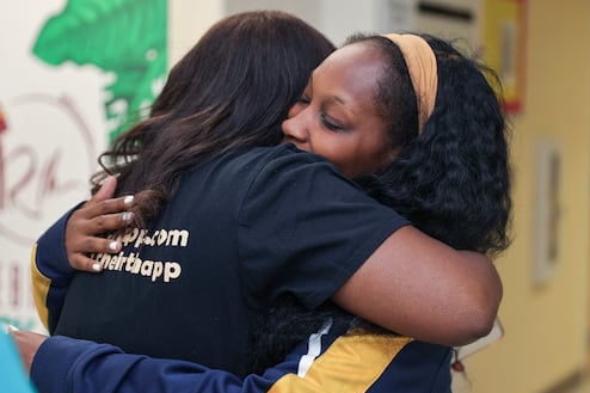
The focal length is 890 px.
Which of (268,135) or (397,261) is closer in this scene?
(397,261)

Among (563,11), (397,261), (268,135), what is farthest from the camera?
(563,11)

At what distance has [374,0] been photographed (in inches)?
103

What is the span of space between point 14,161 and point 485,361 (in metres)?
2.15

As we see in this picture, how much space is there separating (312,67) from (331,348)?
433 millimetres

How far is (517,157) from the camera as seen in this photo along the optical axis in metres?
3.99

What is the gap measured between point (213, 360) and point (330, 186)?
0.27 m

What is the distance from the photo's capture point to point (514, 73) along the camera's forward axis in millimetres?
3879

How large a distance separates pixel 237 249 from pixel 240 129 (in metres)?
0.21

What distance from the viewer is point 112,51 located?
8.69 feet

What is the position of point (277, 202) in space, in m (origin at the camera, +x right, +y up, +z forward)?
(-0.02, -0.01, 1.06)

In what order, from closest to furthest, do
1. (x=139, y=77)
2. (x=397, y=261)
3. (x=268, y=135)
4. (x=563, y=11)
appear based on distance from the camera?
(x=397, y=261) → (x=268, y=135) → (x=139, y=77) → (x=563, y=11)

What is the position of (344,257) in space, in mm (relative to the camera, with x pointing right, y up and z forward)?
(57, -71, 1031)

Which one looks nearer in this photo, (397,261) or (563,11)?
(397,261)

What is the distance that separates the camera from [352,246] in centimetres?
103

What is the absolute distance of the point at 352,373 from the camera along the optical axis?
1066 millimetres

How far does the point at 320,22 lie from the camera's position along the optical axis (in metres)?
2.67

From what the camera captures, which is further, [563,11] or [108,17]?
[563,11]

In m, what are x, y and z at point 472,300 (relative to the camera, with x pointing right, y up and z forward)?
(0.21, -0.12, 1.06)

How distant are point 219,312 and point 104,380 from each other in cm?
16

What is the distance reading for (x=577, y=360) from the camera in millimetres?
4994

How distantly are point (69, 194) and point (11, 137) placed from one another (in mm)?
285

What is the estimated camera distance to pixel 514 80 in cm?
388
